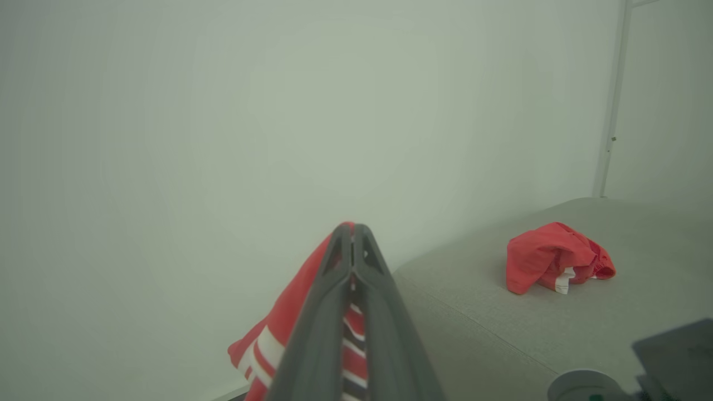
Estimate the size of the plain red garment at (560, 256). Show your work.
Real size: about 20.0 cm
Edge pixels: (505, 276), (598, 244)
Size in pixels = sqrt((598 - 505)^2 + (276 - 244)^2) = 98 px
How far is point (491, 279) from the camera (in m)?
0.57
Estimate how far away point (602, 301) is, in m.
0.46
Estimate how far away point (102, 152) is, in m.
0.44
